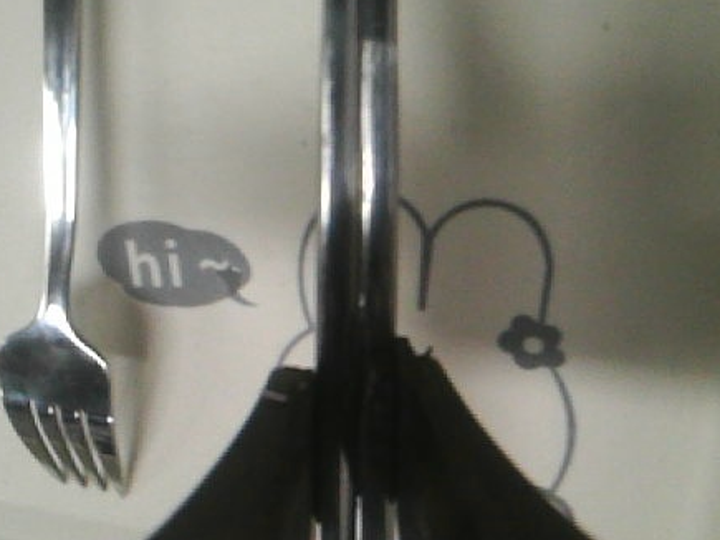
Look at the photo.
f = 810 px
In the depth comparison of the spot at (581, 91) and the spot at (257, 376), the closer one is the spot at (581, 91).
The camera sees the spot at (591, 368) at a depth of 6.2 inches.
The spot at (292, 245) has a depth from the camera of 6.2 inches.
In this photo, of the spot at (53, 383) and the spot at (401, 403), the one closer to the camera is the spot at (401, 403).
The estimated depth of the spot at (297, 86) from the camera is 5.7 inches.
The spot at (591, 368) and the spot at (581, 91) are 2.1 inches apart.
